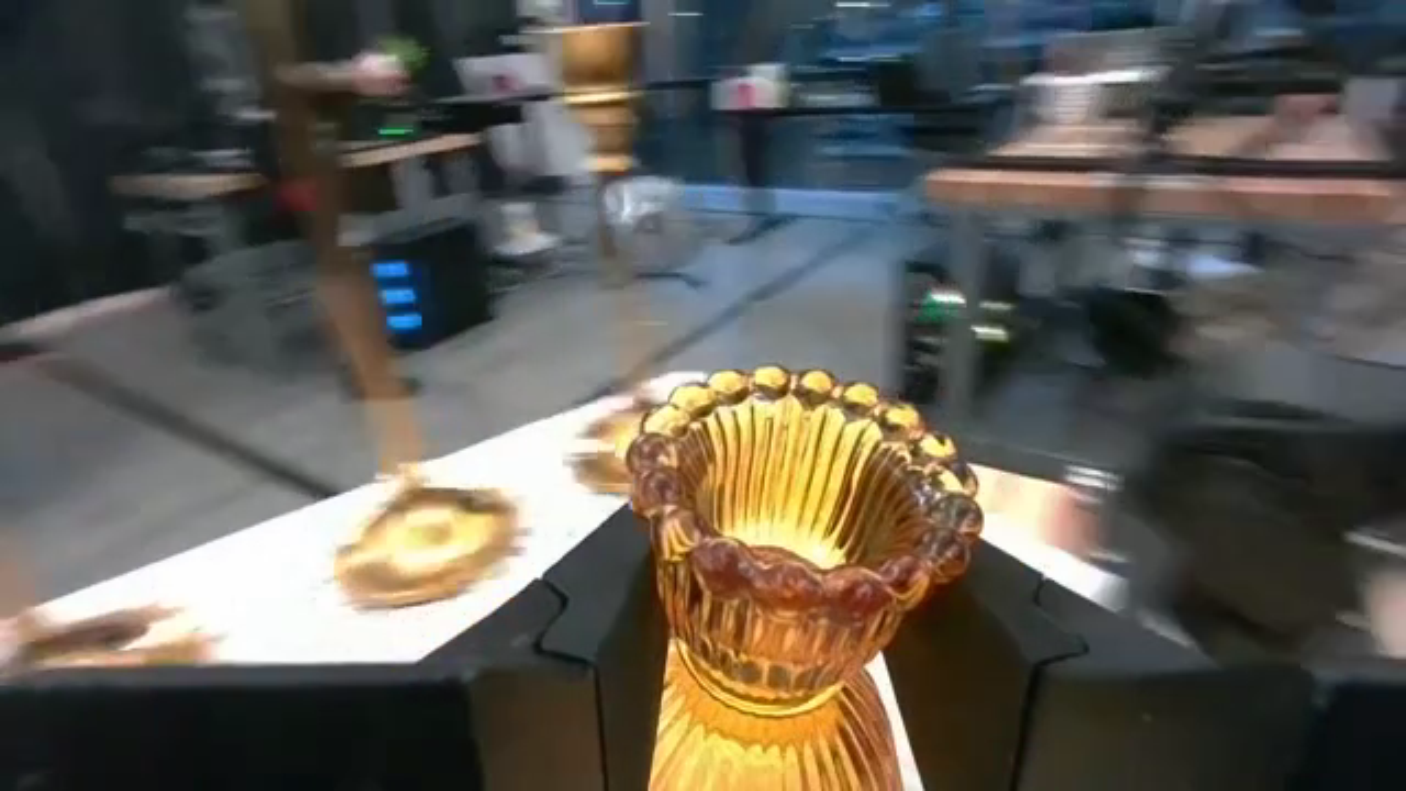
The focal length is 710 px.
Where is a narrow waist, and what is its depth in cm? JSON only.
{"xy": [756, 658], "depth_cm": 7.9}
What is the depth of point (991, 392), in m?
2.075
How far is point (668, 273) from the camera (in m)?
3.795
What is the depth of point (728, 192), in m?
4.779
